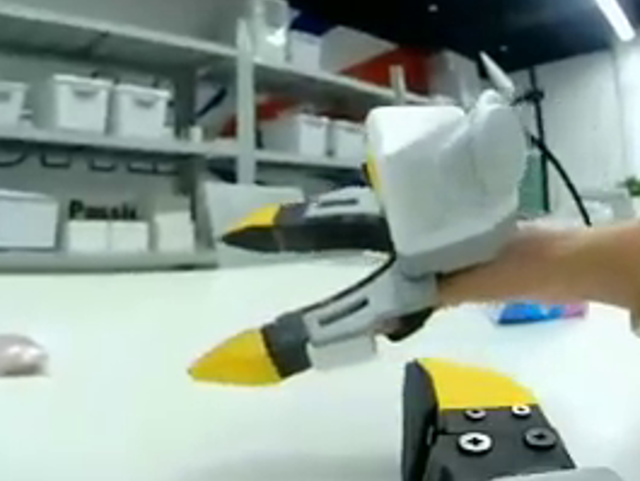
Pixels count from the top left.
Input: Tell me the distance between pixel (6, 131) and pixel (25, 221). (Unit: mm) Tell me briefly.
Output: Straight-line distance, pixel (6, 131) to pixel (25, 221): 495mm.
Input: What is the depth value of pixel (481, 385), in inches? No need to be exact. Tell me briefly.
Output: Looking through the camera, pixel (481, 385) is about 4in away.
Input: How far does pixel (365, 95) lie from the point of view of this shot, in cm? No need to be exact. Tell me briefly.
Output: The depth of pixel (365, 95) is 348cm.
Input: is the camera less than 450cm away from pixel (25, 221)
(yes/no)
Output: yes
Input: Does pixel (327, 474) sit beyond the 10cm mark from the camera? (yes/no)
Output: yes
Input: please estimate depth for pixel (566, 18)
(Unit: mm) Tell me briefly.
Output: The camera sees pixel (566, 18) at a depth of 4287mm.
